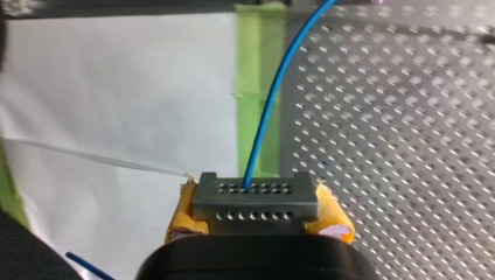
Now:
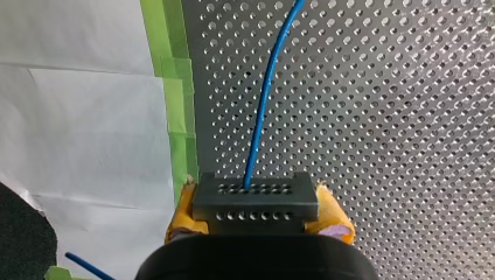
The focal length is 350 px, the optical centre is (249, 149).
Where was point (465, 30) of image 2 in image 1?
out of view
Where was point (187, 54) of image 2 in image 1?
[275, 170]
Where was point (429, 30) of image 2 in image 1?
out of view
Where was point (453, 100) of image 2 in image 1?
out of view
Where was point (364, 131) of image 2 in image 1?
[469, 271]
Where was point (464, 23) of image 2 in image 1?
out of view
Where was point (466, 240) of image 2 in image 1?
out of view
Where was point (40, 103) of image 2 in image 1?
[118, 196]
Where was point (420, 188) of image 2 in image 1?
out of view
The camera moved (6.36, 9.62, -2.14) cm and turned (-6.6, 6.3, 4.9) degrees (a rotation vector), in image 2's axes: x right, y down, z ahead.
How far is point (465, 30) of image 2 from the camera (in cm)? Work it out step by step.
Match in image 1: out of view, so can't triangulate
Estimated depth ~ 39.3 cm
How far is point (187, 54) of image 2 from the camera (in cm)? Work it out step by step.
Match in image 1: (275, 170)
Lens distortion: small
Without the rotation = (275, 170) rotated by (6.6, -6.3, -4.9) degrees = (236, 129)
Disparity in y = 129 - 54 = 75 px
Pixels from centre = 129 - 149 = -20 px
Depth = (focal length * move down - pixels from centre * move ahead) / disparity = (350 * 9.62 - (-20) * (-2.14)) / 75 = (3367 - 42.8) / 75 = 3324.2 / 75 = 44.3 cm
